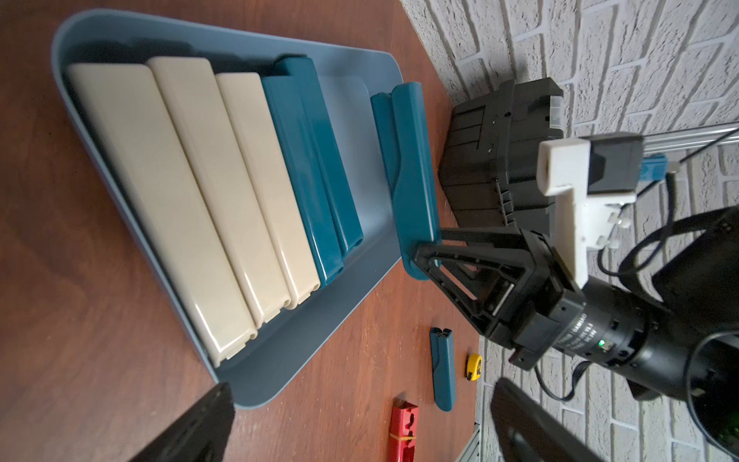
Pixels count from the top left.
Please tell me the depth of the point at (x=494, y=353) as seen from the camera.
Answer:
76.0cm
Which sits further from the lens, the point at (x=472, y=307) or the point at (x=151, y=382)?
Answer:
the point at (x=472, y=307)
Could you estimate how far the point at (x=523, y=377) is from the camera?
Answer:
71.6cm
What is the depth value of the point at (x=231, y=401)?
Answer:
8.9cm
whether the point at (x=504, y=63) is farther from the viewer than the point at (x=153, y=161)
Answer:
yep
